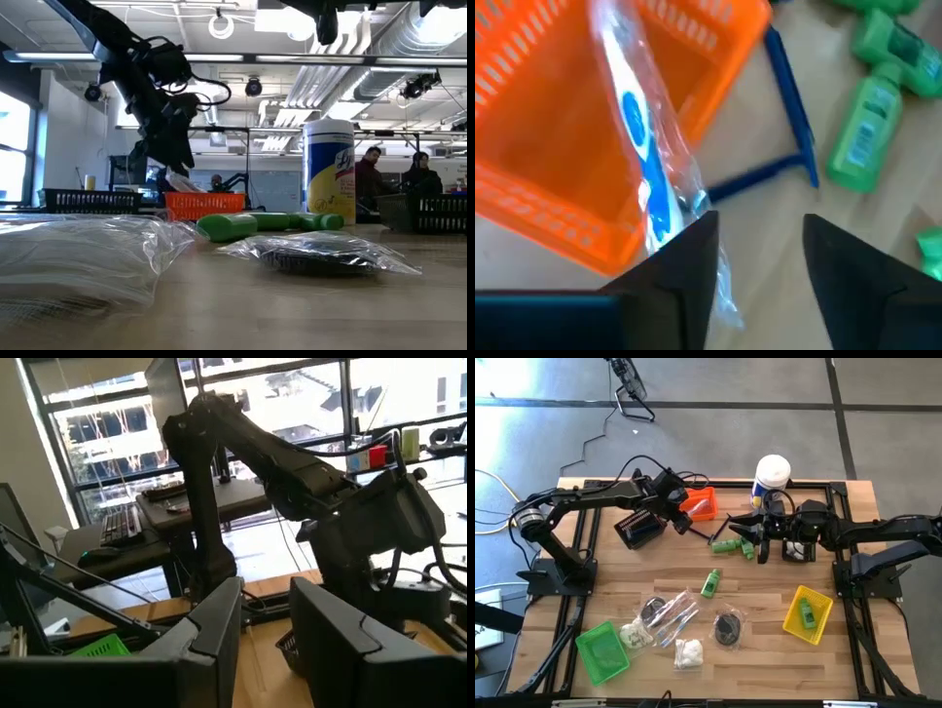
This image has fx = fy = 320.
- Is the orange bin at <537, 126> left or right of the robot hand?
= left
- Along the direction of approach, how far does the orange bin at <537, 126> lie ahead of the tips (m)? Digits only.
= 0.073
